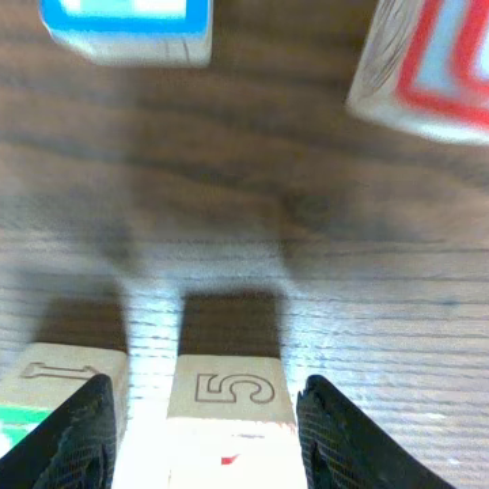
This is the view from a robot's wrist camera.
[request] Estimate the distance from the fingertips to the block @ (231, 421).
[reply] 8 mm
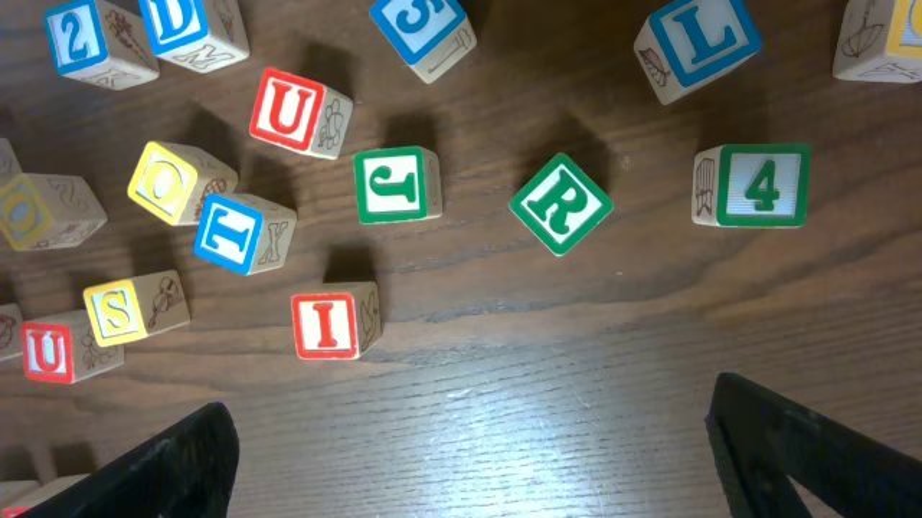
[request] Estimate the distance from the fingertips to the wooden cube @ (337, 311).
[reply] 120 mm
